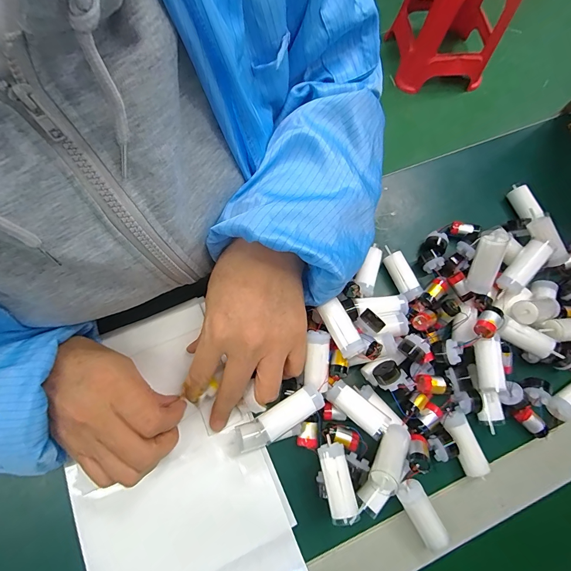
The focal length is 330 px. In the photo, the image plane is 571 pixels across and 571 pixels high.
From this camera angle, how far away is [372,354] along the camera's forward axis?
10.54 inches

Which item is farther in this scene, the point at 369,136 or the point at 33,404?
the point at 369,136

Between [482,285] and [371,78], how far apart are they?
20.8cm

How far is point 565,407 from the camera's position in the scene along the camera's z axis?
293 millimetres

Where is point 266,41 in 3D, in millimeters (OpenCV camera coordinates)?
(-12, -159, 216)

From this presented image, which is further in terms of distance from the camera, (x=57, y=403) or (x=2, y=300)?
(x=57, y=403)

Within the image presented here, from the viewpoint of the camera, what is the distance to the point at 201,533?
0.267 metres

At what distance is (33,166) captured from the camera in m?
0.165

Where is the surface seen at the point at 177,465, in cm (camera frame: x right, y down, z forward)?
(-9.1, 15.1, 27.8)

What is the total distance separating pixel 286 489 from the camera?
0.276 m

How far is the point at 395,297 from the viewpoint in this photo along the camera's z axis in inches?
12.42

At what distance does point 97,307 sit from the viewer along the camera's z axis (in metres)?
0.237

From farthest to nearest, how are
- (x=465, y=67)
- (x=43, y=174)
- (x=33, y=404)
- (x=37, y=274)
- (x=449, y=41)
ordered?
(x=449, y=41)
(x=465, y=67)
(x=33, y=404)
(x=37, y=274)
(x=43, y=174)

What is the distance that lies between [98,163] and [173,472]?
0.799 feet

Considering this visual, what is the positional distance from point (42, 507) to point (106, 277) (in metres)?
0.201

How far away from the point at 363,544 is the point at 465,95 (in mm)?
1531

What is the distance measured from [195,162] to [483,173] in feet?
1.145

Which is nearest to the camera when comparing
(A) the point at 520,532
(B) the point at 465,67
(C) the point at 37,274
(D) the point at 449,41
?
(C) the point at 37,274

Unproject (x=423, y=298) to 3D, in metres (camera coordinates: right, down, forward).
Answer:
(0.129, 0.012, 0.308)

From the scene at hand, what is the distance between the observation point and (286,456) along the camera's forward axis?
284 millimetres

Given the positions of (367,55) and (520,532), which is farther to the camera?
(520,532)

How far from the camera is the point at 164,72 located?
164 mm

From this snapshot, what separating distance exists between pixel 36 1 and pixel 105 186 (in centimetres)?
8.0
